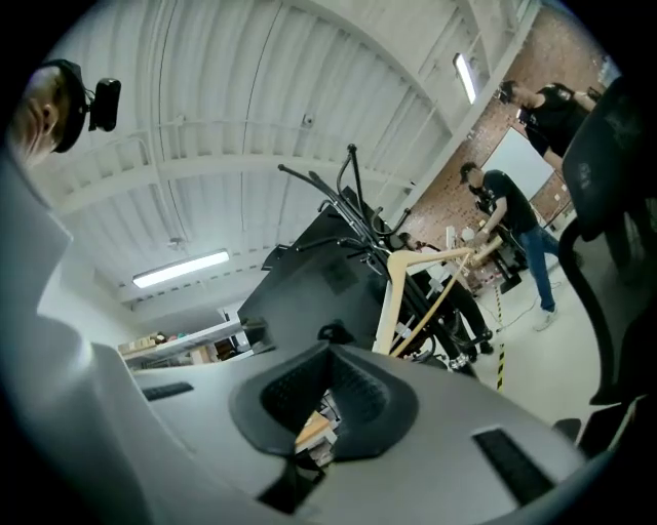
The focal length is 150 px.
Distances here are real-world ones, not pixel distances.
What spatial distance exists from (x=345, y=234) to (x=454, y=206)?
11.535 ft

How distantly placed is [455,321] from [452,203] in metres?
3.63

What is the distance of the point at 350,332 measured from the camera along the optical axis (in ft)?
2.08

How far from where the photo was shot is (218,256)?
5.147 ft

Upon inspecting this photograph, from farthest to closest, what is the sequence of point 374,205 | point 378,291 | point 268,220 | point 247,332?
point 374,205 > point 268,220 > point 247,332 > point 378,291

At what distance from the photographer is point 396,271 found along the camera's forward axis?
33.0 centimetres

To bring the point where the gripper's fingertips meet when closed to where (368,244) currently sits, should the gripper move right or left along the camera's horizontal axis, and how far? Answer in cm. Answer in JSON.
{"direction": "right", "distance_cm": 11.6}

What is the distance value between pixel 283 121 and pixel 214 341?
293.6 cm

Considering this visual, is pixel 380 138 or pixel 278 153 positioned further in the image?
pixel 380 138

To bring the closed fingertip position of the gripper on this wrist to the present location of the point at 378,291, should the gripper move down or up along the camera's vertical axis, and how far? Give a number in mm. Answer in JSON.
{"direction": "down", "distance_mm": 73}

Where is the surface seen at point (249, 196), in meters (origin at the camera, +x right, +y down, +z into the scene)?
(-0.945, -0.776, 1.704)

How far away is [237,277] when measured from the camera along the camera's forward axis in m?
2.71

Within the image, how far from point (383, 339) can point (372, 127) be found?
2506 mm

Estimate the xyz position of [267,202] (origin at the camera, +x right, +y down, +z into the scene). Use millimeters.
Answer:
(-802, -768, 1931)

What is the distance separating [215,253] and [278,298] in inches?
47.70

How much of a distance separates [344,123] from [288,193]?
1.15 meters

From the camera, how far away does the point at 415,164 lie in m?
2.80

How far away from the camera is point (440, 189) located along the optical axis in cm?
287.1

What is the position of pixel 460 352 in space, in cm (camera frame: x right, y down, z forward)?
(31.8, 22.2, 27.0)

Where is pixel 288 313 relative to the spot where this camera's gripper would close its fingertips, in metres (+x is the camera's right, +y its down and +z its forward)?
(-0.207, 0.246, 0.719)

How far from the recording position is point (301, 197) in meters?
2.18

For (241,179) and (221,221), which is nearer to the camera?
(241,179)

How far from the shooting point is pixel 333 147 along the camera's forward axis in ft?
5.70

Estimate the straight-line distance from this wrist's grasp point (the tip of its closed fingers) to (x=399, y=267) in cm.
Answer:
29.0

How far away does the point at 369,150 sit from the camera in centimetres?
203.2

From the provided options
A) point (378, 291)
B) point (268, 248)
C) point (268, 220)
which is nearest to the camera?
point (378, 291)

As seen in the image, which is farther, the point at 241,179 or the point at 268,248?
the point at 268,248
